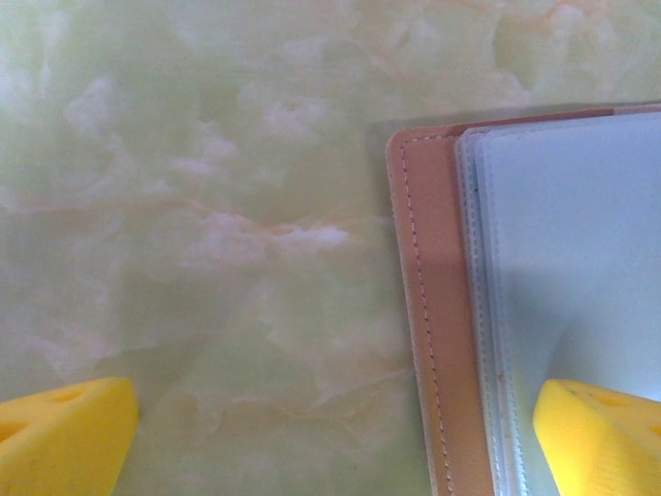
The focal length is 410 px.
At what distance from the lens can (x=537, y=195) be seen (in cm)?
10.3

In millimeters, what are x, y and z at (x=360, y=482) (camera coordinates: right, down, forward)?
(7, 56, 97)

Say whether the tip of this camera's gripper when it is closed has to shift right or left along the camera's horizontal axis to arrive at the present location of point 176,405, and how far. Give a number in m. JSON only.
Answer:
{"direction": "left", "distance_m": 0.038}

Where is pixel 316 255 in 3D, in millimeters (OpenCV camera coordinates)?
(-3, 2, 101)

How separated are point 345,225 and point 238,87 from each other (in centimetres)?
4.5

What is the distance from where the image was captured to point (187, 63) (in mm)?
103

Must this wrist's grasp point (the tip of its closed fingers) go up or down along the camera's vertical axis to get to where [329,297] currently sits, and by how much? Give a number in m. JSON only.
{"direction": "up", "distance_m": 0.018}

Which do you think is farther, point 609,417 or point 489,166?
point 489,166

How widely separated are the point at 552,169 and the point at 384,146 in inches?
1.71

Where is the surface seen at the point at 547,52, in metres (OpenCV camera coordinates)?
(0.059, -0.053, 0.109)

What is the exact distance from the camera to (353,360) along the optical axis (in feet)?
0.326

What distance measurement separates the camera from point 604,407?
2.96 inches

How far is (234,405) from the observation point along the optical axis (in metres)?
0.097

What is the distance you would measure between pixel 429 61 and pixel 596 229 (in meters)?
0.061

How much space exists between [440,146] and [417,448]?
76 mm

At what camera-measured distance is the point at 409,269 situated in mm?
102

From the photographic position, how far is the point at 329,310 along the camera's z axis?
0.100 meters

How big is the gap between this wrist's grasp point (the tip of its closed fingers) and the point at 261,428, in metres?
0.022

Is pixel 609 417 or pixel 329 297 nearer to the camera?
pixel 609 417

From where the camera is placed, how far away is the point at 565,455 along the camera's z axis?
0.274ft

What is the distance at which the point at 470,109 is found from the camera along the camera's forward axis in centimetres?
10.6

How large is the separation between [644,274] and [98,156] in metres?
0.141

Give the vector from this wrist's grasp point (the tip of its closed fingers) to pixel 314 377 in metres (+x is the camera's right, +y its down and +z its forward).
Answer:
(-0.005, 0.002, 0.003)
